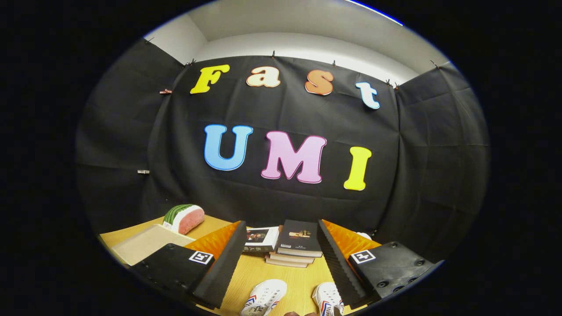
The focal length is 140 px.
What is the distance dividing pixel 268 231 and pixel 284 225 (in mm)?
89

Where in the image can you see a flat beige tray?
(147, 242)

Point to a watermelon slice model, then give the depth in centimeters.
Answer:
[184,217], 48.1 centimeters

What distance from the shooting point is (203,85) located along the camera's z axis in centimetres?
83.8

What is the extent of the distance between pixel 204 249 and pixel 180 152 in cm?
99.7

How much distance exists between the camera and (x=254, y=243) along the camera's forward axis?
1.432 feet

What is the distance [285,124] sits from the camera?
0.85 meters

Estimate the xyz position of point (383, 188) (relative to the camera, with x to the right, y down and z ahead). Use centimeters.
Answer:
(70.9, 21.0, 85.1)

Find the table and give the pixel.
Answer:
(281, 272)

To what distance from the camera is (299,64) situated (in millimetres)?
875

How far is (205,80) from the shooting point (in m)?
0.84

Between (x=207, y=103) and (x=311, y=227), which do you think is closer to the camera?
(x=311, y=227)

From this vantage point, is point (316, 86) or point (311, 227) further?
point (316, 86)

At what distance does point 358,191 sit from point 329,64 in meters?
1.18

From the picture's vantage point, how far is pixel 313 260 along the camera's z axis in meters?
0.40

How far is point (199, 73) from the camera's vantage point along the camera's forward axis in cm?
84.4

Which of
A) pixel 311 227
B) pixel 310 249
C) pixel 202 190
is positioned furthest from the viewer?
pixel 202 190

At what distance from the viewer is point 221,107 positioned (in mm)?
845

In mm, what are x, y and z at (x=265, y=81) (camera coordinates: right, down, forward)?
(-134, -665, 862)

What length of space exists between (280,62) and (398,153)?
1.25m
